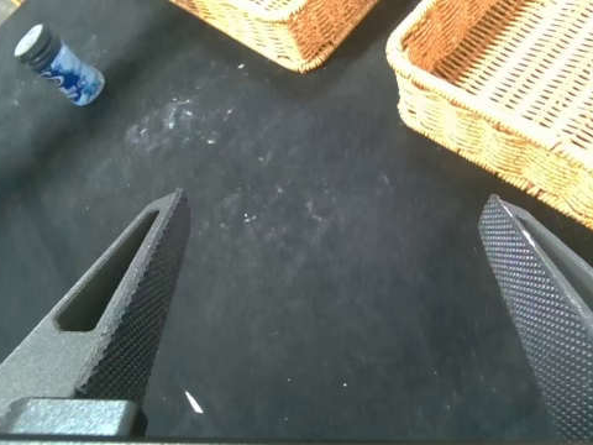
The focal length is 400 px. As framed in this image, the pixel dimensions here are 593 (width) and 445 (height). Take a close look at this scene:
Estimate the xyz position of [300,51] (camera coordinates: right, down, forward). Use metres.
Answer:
(0.004, -0.156, 0.366)

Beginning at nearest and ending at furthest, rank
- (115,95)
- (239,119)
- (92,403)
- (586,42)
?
1. (92,403)
2. (586,42)
3. (239,119)
4. (115,95)

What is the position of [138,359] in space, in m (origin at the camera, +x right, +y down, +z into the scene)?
(-0.036, 0.031, 0.091)

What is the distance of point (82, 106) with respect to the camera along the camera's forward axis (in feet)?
1.623

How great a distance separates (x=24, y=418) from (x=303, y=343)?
0.236 m

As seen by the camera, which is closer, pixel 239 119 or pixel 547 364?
pixel 547 364

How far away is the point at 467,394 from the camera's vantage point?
23.9 cm

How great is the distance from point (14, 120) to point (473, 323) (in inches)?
23.57

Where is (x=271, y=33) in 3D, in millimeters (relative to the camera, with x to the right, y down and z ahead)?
(-23, -173, 369)

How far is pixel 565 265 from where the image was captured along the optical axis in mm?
94

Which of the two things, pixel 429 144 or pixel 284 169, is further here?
pixel 284 169

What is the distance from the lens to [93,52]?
0.535 m

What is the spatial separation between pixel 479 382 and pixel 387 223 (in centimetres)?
12.3

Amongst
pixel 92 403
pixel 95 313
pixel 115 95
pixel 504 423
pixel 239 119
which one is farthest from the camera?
pixel 115 95

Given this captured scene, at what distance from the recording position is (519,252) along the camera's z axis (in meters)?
0.104

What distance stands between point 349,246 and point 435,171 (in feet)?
0.286

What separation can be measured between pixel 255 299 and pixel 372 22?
28.2 cm

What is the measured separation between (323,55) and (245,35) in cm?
9.1

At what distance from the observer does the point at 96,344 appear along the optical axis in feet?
0.253

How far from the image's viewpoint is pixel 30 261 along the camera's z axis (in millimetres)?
420

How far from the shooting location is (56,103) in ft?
1.698

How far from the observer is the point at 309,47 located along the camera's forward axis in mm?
370

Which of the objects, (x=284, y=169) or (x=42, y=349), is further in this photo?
(x=284, y=169)
